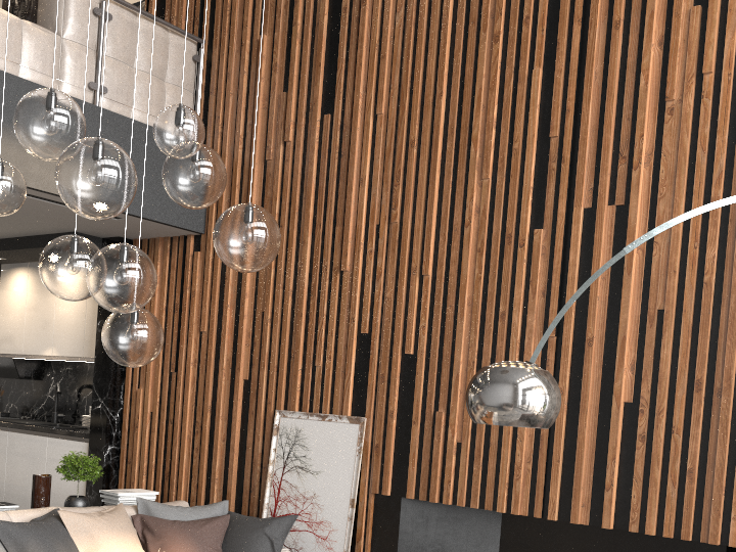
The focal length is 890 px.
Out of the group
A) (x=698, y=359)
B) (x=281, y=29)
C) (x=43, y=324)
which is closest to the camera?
(x=698, y=359)

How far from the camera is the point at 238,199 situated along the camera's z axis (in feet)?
20.6

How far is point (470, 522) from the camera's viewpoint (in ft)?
17.0

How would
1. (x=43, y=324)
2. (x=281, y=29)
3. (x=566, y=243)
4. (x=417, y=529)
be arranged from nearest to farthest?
(x=566, y=243) → (x=417, y=529) → (x=281, y=29) → (x=43, y=324)

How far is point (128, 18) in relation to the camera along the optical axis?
608 centimetres

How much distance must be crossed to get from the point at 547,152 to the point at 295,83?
192 cm

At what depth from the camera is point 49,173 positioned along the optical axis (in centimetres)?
543

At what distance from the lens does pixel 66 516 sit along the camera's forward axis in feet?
15.3

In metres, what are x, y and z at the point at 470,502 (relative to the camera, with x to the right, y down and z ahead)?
(0.57, 1.24, 4.84)

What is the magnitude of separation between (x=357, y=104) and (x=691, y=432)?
2816mm

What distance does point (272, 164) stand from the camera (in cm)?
612

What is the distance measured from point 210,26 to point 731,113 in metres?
3.76

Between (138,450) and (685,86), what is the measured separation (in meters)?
4.35

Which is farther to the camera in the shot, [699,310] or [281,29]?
[281,29]

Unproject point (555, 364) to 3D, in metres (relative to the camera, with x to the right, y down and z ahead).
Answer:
(0.98, 0.46, 4.69)

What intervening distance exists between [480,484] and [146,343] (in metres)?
2.23

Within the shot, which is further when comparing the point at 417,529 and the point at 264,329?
the point at 264,329

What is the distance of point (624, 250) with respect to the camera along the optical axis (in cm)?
304

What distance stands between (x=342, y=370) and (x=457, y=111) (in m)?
1.63

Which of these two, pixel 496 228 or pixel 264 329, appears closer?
pixel 496 228

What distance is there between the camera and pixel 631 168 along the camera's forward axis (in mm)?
4646

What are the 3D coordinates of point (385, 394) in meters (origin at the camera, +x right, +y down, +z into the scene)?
(0.11, 0.70, 5.29)

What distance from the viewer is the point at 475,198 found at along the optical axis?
5.14m
